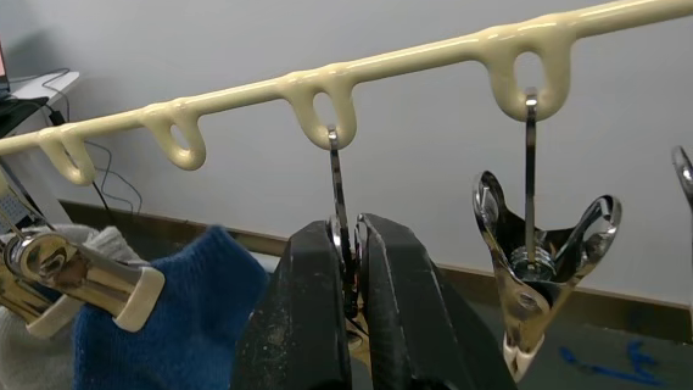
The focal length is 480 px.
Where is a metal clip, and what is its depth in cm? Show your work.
Pixel: (126, 290)
Opposite edges: (25, 238), (152, 306)
Apparent size = sqrt((152 - 25)**2 + (306 - 238)**2) = 144 px
Real size ~ 4.3 cm
Distance from the camera = focal length * real size / apparent size = 480 * 4.3 / 144 = 14.3 cm
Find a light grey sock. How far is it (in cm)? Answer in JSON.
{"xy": [33, 367], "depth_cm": 18.1}
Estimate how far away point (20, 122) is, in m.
0.918
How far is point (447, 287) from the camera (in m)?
0.074
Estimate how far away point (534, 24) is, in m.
0.097
